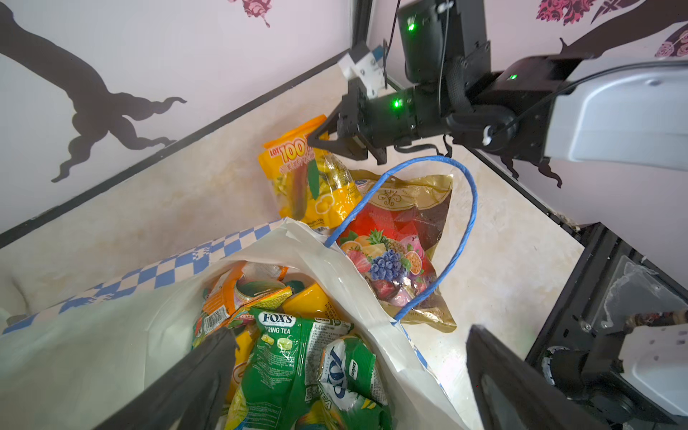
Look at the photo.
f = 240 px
**Question:** If this image loads line by line from the bottom up, which of the green packet located at 290,364 or the gold-red fruit packet located at 402,238 appears on screen first?
A) the gold-red fruit packet
B) the green packet
**Answer:** B

**Question:** In the camera's image, would moving the green packet located at 290,364 straight to the right head it toward the gold-red fruit packet located at 402,238?
A) yes
B) no
**Answer:** A

**Question:** Would denying that the gold-red fruit packet located at 402,238 is to the left of the green packet located at 290,364 be a mistake?
A) yes
B) no
**Answer:** B

**Question:** As seen from the camera, a string stretched from the gripper to the yellow-orange packet located at 316,186 would run in which direction, right or left?
A) left
B) right
**Answer:** A

**Question:** If the picture were mirrored top-to-bottom, would the green packet located at 290,364 then sit nearer the top edge than the yellow-orange packet located at 316,186?
A) yes
B) no
**Answer:** A

**Question:** Suppose someone nudged the yellow-orange packet located at 316,186 farther from the gripper. In the camera's view, would it shift right or left?
A) left
B) right
**Answer:** A

